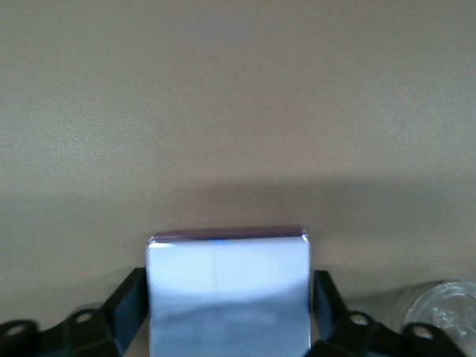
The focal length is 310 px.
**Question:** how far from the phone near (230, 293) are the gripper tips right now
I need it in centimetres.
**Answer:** 2.6

